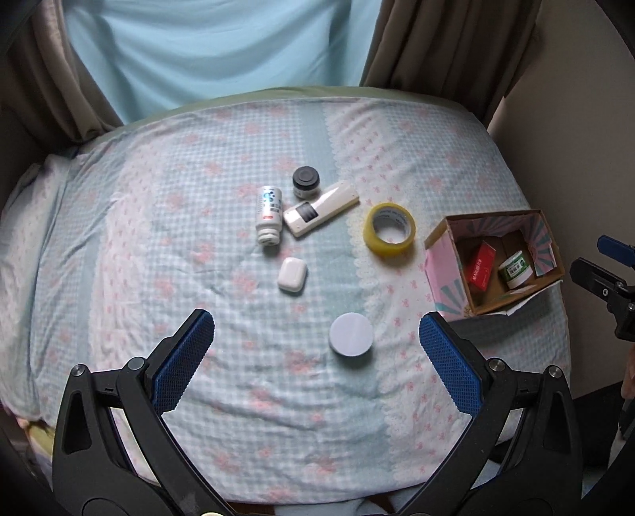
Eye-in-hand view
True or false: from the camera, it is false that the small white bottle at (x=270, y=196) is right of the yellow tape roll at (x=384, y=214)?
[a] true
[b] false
a
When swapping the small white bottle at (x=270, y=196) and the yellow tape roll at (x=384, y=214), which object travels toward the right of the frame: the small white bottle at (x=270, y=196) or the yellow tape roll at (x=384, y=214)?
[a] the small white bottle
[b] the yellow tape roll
a
